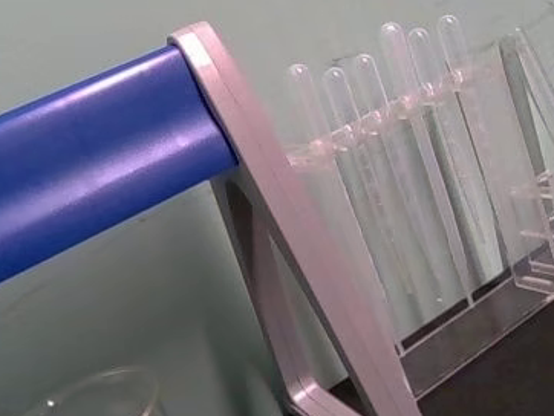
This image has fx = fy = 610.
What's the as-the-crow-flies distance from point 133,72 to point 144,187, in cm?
5.7 centimetres.
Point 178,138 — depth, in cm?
29.3 centimetres.
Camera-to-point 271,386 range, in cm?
49.7 centimetres.
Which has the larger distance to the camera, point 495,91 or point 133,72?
Point 495,91.
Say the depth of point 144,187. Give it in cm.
28.5 centimetres.
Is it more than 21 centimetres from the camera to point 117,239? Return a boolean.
True
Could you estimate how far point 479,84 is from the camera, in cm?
50.3 centimetres.
